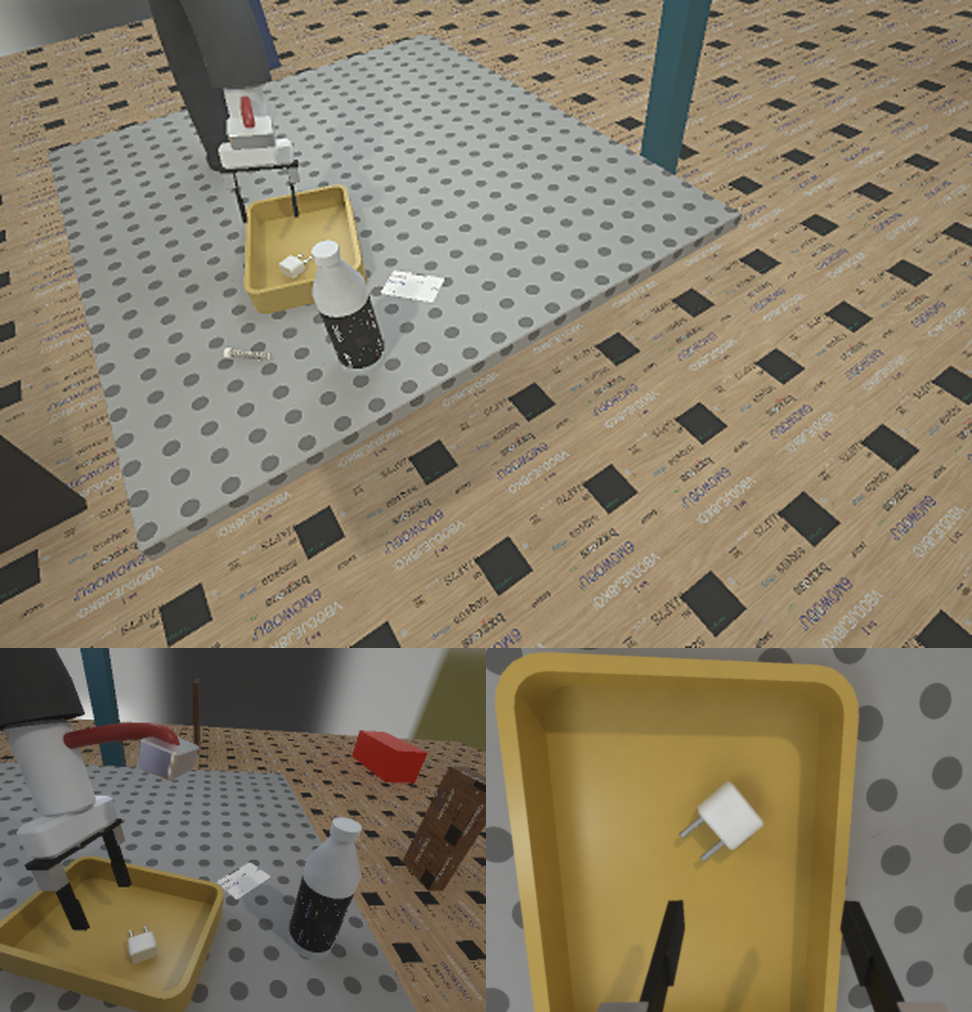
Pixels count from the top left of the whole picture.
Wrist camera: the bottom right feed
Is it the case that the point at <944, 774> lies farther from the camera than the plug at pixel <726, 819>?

yes

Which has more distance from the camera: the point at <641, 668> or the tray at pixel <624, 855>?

the tray at pixel <624, 855>

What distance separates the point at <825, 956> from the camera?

roughly 23.2 cm

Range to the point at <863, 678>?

roughly 24.2 cm

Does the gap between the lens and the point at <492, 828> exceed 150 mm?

yes

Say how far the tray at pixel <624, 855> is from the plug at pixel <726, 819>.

roughly 6.9 cm

